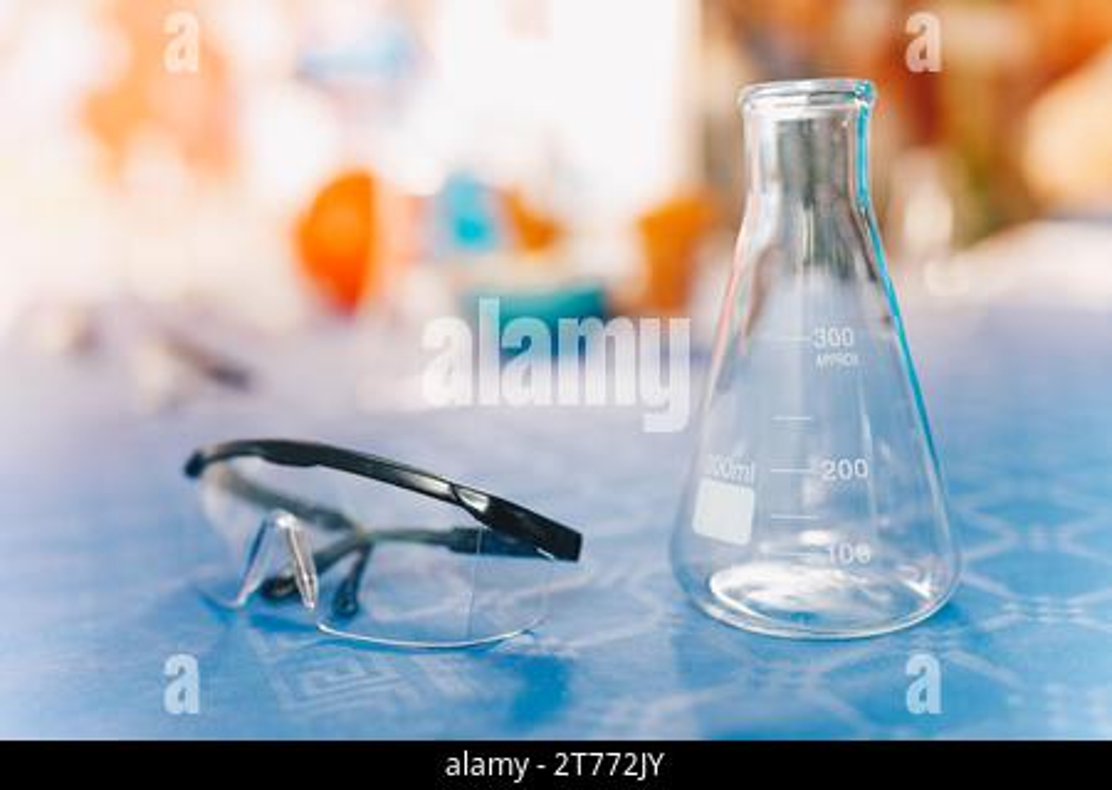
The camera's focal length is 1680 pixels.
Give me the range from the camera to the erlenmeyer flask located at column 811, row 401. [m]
about 0.483 m
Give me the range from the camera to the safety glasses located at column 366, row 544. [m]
about 0.513 m
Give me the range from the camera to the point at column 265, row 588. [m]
about 0.497 m
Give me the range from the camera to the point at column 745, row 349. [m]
about 0.494 m
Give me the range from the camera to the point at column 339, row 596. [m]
about 0.490 m
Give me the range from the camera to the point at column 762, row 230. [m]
about 0.491 m
